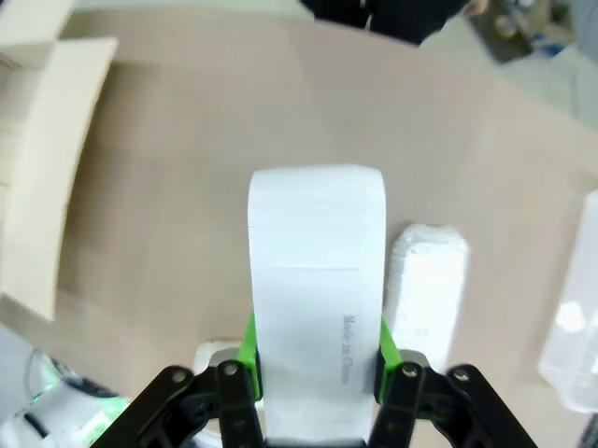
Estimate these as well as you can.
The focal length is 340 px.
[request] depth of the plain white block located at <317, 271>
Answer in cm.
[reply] 10.7 centimetres
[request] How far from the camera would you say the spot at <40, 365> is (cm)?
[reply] 63.9 centimetres
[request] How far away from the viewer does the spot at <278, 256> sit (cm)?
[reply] 10.7 centimetres
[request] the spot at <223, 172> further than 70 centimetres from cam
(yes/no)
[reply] no
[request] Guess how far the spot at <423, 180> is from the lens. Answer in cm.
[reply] 39.3 centimetres
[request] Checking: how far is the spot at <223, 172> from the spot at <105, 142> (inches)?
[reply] 8.5 inches
